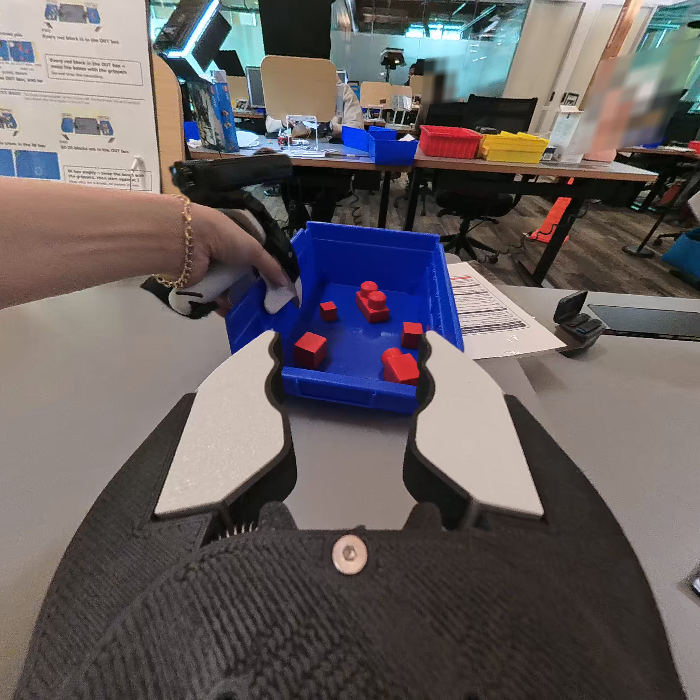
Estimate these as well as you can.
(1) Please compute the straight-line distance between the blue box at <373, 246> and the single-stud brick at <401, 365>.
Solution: 239 mm.
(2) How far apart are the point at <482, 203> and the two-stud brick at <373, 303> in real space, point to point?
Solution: 1943 mm.
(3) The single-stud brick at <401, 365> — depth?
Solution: 329 mm.
